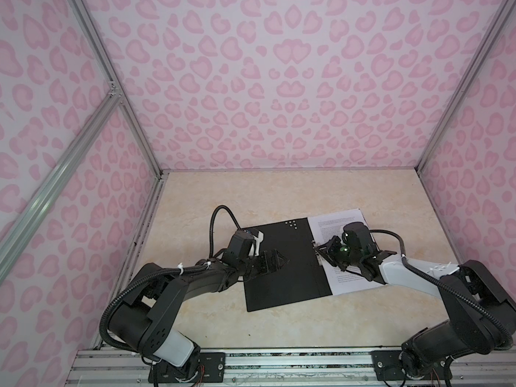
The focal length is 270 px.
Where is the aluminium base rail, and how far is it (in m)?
(94, 369), 0.763 m
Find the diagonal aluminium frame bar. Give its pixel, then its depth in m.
(3, 246), 0.551 m
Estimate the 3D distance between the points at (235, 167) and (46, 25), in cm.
76.2
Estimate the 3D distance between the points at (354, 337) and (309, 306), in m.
0.16
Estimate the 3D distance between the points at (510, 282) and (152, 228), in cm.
120.1
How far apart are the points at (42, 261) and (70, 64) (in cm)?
52.5
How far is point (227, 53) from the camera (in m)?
0.90
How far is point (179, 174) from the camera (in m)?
1.23
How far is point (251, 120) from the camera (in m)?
1.08
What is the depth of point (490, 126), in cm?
88.2
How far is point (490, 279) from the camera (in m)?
0.48
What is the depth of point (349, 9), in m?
0.81
